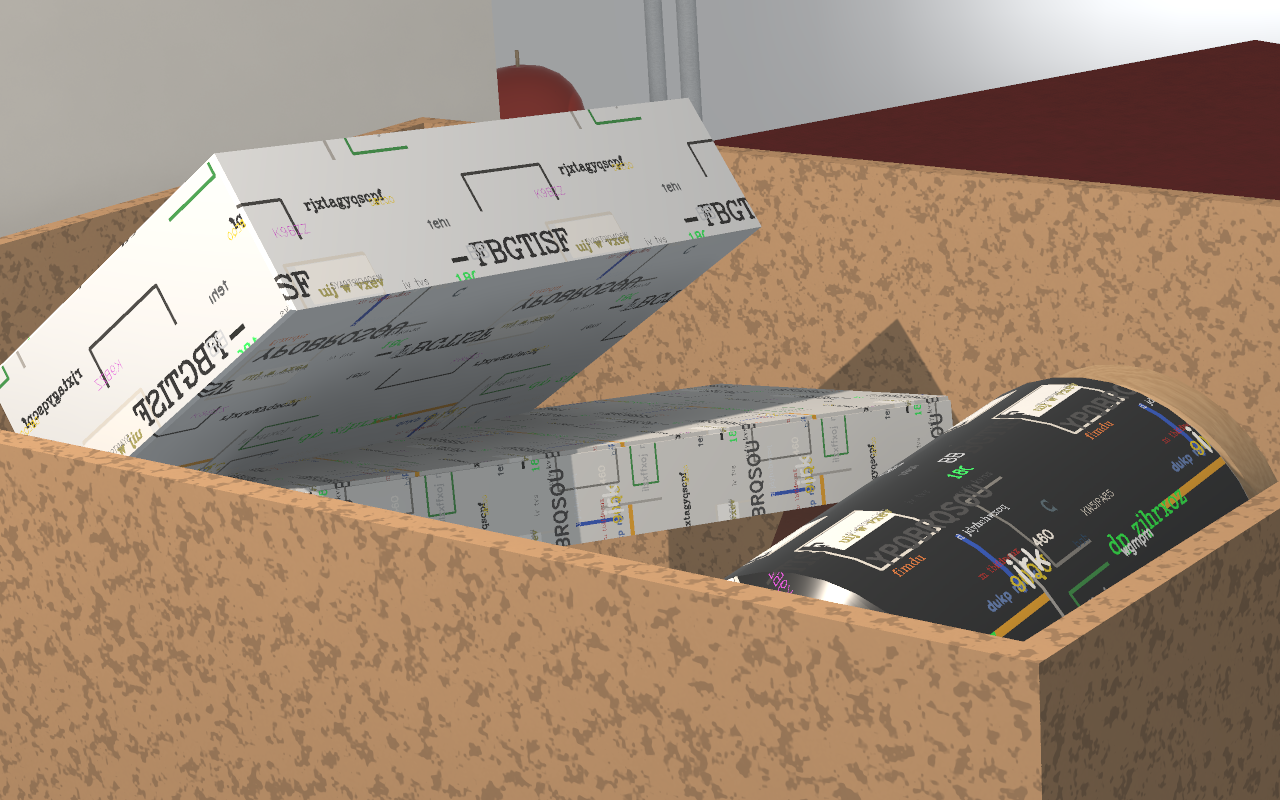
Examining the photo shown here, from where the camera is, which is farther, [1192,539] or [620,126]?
[620,126]

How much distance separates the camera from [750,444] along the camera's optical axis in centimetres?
70.0

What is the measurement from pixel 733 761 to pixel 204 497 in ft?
0.426

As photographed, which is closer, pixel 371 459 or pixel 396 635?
pixel 396 635

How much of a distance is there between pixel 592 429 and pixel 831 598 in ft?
0.569

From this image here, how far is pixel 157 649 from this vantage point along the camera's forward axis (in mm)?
598

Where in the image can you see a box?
(378, 286)

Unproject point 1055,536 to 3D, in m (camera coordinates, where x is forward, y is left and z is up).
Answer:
(0.592, -0.084, -0.028)

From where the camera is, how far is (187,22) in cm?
155.5

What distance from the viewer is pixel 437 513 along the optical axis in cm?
66.4

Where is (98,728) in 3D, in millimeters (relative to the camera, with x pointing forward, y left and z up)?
(617, 114, -69)

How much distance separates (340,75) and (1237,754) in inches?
45.01

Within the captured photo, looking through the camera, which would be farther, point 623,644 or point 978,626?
point 978,626

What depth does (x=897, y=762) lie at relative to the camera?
19.10 inches

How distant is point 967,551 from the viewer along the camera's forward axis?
580 millimetres

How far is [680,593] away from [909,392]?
33.3 centimetres

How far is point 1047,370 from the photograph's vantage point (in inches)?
31.43

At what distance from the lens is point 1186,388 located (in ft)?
2.146
